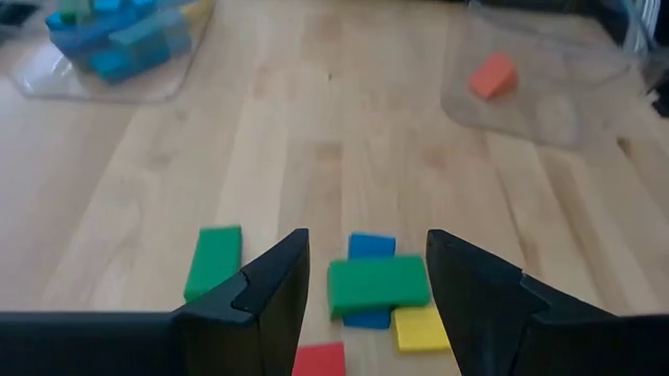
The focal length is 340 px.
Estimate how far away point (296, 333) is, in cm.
8.6
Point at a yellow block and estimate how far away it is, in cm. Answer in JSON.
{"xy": [416, 322], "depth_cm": 20.8}
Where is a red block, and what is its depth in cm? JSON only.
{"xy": [319, 359], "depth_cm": 18.5}
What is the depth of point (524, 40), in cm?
43.8
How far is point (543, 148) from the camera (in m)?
0.327
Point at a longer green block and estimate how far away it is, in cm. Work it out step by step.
Position in the image: (372, 283)
Edge pixels: (373, 258), (380, 307)
Apparent size = √((380 − 373)² + (307 − 258)²) = 49 px
Actual size ≈ 3.0 cm
Distance = focal length × actual size ÷ apparent size = 340 × 3.0 ÷ 49 = 20.8 cm
